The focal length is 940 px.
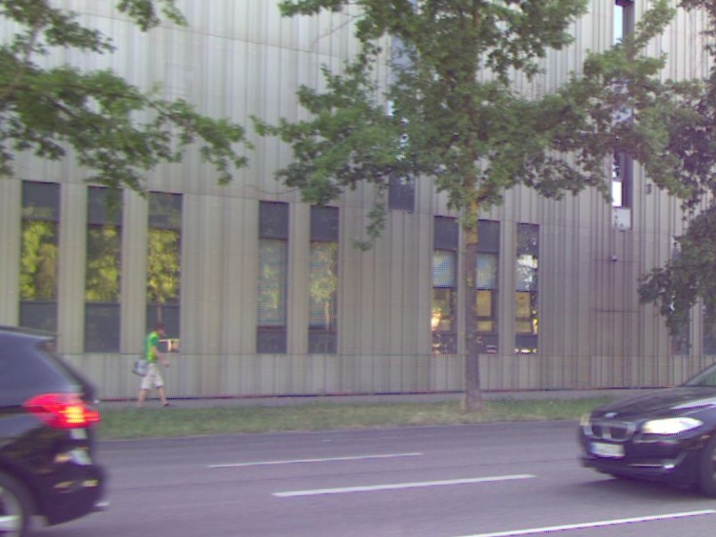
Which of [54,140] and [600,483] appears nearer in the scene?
[600,483]

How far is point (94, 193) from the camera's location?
22973 mm

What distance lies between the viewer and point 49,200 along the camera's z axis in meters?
22.6

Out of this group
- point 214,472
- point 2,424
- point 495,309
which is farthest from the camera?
point 495,309

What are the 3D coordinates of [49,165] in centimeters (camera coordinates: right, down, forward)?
(-666, -215, 2266)

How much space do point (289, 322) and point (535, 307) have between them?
287 inches

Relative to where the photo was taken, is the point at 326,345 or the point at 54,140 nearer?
the point at 54,140

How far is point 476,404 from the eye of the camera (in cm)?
1816

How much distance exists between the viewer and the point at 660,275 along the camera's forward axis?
2346 centimetres

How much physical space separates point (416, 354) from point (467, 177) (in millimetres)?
7923

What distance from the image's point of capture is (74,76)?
16310 millimetres

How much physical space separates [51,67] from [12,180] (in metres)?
6.73

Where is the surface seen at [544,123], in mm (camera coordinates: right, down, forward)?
(3758, -2820, 18610)

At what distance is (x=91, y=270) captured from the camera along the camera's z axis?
23.1 metres

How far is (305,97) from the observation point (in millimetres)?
20270

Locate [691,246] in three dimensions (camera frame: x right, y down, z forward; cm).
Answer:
(754, -50, 2035)

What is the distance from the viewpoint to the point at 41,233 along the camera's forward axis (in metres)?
22.7

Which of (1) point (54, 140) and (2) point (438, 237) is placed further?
(2) point (438, 237)

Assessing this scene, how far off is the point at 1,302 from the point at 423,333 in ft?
32.9

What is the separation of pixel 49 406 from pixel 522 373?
21.4m

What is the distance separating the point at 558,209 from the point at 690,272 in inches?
241

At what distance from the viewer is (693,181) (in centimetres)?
2210

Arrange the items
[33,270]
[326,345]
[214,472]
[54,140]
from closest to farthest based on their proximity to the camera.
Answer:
[214,472], [54,140], [33,270], [326,345]
